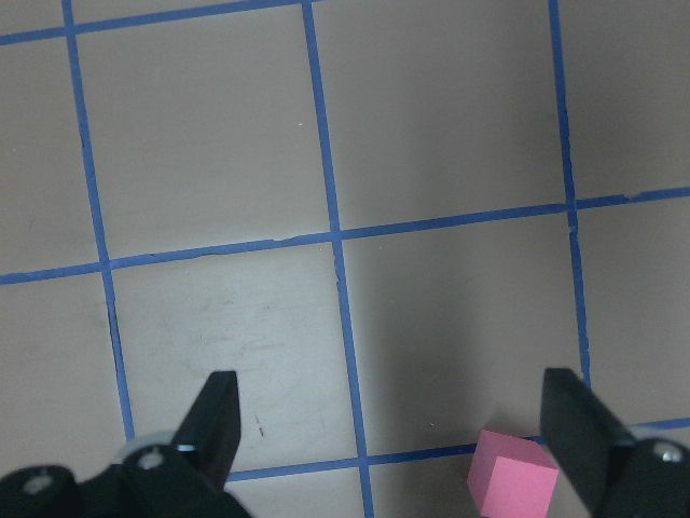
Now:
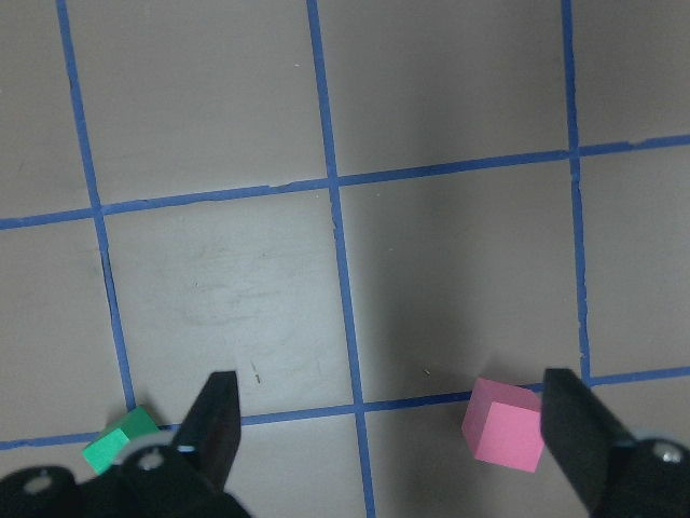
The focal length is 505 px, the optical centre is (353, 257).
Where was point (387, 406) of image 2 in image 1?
[391, 459]
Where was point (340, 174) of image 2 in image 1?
[342, 228]
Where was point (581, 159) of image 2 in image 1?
[578, 211]
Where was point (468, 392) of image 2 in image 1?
[472, 444]
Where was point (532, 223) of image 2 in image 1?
[532, 275]
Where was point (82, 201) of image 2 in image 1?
[91, 255]
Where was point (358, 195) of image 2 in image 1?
[360, 248]
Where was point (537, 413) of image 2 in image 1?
[544, 467]
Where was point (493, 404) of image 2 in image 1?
[498, 457]
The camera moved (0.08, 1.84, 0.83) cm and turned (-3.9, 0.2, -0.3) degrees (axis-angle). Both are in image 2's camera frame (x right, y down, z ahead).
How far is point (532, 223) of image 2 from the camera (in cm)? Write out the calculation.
In image 1: (532, 275)
Lens distortion: small
Corrected for the turn = (532, 275) rotated by (3.9, -0.2, 0.3) degrees = (530, 242)
Shift in y = 242 - 223 = 19 px
Pixels from centre = 242 - 257 = -15 px
Depth = (focal length · move down - pixels from centre · move ahead) / shift = (505 · 1.84 - (-15) · 0.83) / 19 = (929.2 - (-12.45)) / 19 = 941.65 / 19 = 49.6 cm
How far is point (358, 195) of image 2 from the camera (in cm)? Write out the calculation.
In image 1: (360, 248)
Lens distortion: small
Corrected for the turn = (360, 248) rotated by (3.9, -0.2, 0.3) degrees = (358, 214)
Shift in y = 214 - 195 = 19 px
Pixels from centre = 214 - 257 = -43 px
Depth = (focal length · move down - pixels from centre · move ahead) / shift = (505 · 1.84 - (-43) · 0.83) / 19 = (929.2 - (-35.69)) / 19 = 964.89 / 19 = 50.8 cm
